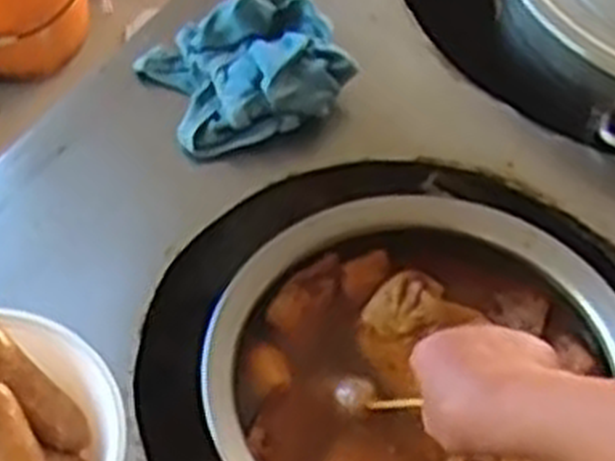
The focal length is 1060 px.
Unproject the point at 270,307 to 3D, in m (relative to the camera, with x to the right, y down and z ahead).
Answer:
(-0.026, 0.055, 0.754)

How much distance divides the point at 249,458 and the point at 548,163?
31.1 centimetres

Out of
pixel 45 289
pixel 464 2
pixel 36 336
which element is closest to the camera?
pixel 36 336

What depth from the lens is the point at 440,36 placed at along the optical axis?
3.855 feet

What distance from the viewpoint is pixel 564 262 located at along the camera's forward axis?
0.753 metres

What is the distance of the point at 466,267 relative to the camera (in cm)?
78.1

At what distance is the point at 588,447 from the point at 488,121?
1.183 ft

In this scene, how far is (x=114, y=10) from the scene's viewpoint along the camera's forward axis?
6.174 ft

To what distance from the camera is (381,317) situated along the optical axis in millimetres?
757

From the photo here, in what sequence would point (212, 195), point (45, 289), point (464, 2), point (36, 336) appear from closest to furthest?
point (36, 336) → point (45, 289) → point (212, 195) → point (464, 2)

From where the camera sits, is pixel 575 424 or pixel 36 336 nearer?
pixel 575 424

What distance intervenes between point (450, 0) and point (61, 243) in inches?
22.75

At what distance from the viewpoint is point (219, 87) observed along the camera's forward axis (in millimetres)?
782

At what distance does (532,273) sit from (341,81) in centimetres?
19.7

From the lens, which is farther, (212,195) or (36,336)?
(212,195)

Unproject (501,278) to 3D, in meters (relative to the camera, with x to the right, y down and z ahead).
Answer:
(0.139, 0.034, 0.776)

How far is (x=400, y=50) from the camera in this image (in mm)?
836

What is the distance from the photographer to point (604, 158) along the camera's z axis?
791 mm

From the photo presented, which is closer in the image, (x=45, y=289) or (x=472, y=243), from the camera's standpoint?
(x=45, y=289)

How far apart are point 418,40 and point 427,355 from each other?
312 millimetres

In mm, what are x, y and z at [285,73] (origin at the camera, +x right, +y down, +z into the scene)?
(-16, -114, 771)

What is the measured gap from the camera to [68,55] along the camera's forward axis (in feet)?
5.818

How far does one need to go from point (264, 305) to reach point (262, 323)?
0.51 inches
